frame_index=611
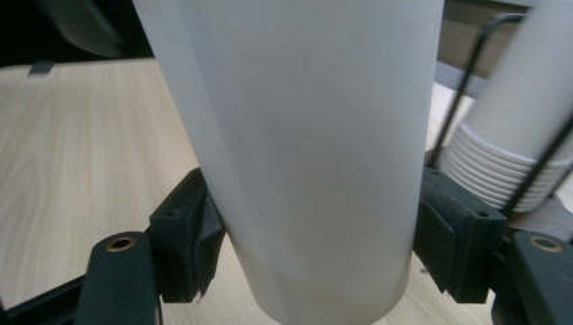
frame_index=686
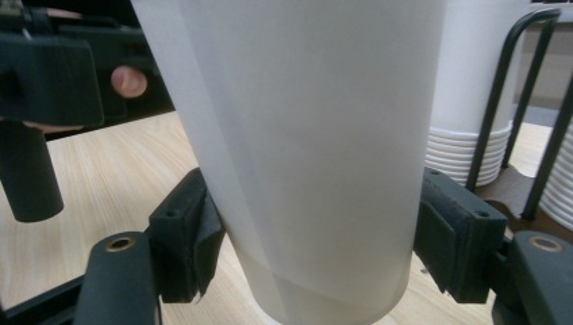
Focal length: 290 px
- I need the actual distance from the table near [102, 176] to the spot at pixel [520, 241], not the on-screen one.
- around 35.3 cm
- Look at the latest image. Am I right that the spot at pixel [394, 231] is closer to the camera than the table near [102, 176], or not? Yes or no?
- yes
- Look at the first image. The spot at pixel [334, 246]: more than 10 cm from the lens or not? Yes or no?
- no
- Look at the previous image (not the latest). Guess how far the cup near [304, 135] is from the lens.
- around 5.1 cm
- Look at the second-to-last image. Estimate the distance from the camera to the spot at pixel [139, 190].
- around 21.5 cm
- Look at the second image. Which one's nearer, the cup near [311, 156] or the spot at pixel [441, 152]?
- the cup near [311, 156]
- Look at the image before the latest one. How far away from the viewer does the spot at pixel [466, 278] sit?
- around 6.9 cm
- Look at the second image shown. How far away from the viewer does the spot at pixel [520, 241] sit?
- around 6.2 cm
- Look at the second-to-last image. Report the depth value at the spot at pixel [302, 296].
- around 7.4 cm
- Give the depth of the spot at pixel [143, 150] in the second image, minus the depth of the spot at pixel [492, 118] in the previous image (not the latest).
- 17.0 cm
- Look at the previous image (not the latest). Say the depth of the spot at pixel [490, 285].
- around 6.8 cm
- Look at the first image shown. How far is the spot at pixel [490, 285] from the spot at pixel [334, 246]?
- around 3.9 cm
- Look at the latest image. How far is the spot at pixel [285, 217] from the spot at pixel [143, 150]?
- around 35.5 cm
